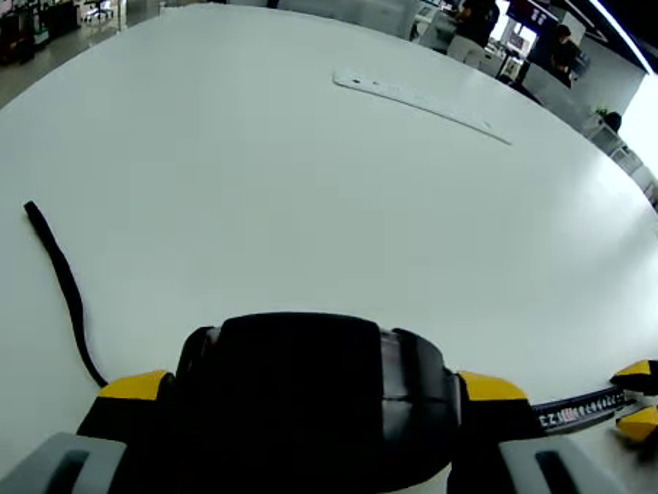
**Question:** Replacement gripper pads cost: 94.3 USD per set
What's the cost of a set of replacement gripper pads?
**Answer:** A set of replacement gripper pads costs 94.3 USD.

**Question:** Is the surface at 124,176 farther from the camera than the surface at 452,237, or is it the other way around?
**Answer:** surface at 452,237

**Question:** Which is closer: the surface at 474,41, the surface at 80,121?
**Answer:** surface at 80,121

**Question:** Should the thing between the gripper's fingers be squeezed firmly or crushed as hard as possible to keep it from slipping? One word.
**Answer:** Firmly

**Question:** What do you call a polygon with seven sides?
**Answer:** A heptagon

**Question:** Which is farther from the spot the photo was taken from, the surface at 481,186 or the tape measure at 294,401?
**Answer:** surface at 481,186

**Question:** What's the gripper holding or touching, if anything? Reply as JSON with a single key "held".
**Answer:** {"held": "black tape measure"}

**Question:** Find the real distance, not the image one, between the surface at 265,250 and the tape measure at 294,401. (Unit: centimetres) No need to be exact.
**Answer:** 12

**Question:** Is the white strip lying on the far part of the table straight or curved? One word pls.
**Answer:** Straight

